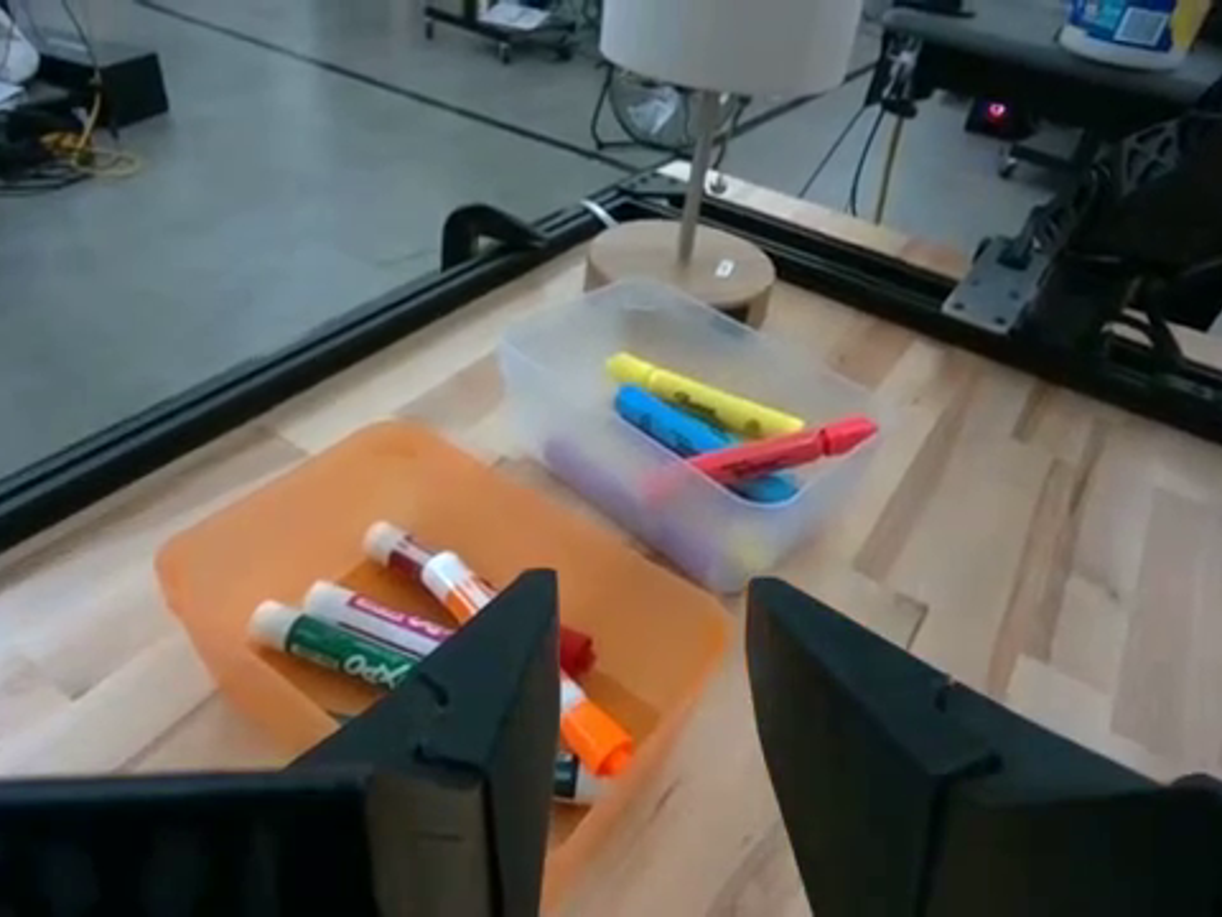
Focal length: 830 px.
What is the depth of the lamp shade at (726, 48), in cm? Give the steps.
Physical span: about 14.5 cm
Edges: (602, 48), (851, 48)
Apparent span = 851 - 602 = 249 px
Distance from the camera = focal length * physical span / apparent span = 830 * 14.5 / 249 = 48.3 cm
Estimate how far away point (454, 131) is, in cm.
330.5
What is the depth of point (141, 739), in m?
0.313
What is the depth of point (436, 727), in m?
0.066
